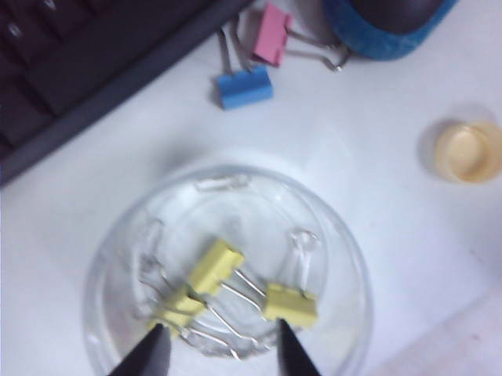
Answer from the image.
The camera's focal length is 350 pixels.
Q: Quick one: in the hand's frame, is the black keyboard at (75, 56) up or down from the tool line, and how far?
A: up by 2.1 inches
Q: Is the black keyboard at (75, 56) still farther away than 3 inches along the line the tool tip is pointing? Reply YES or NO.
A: YES
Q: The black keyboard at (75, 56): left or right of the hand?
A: left
